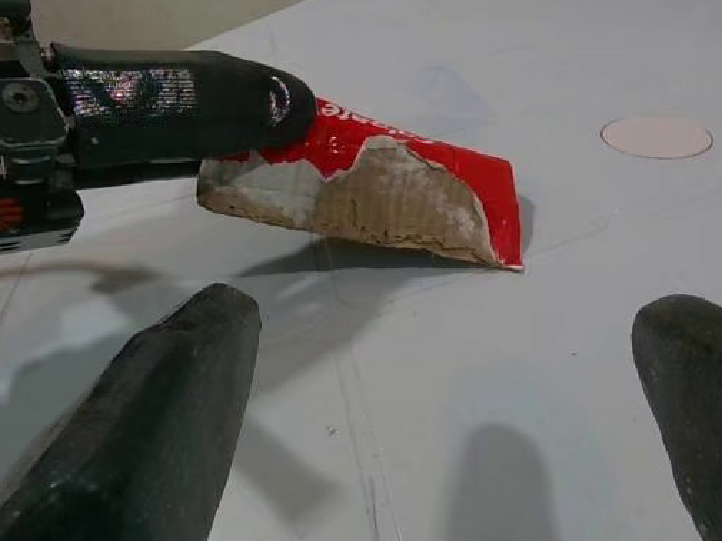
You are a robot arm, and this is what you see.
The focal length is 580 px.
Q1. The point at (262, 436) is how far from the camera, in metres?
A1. Its depth is about 0.155 m.

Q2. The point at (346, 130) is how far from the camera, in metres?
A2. Its depth is about 0.189 m.

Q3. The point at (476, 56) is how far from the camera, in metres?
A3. Its depth is about 0.395 m.

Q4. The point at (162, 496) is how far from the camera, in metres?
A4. Its depth is about 0.064 m.

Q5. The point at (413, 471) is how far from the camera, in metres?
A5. Its depth is about 0.141 m.

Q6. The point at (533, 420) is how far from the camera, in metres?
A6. Its depth is about 0.148 m.

